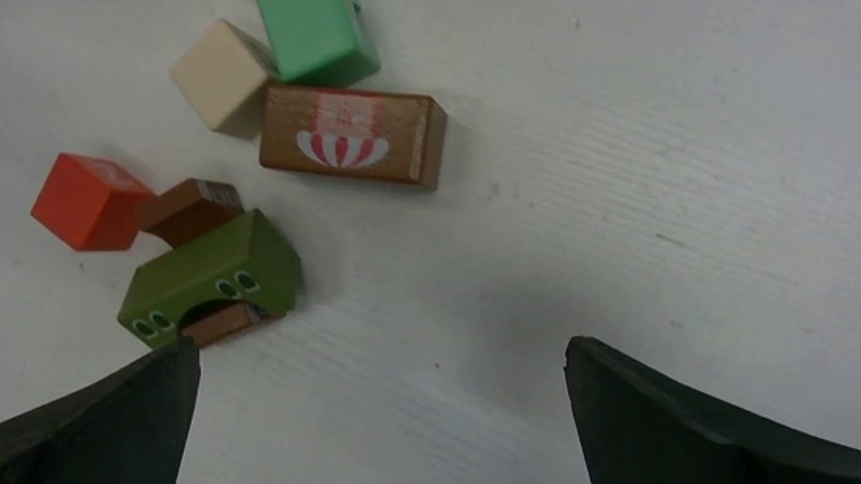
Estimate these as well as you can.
From the camera's view, which side of the red cube seen at x=89, y=199 should I push, right or left, to slide it toward the brown block seen at x=324, y=131?
left
From the camera's view, would pushing the red cube seen at x=89, y=199 on its left side make it slide toward the brown block seen at x=324, y=131?
yes
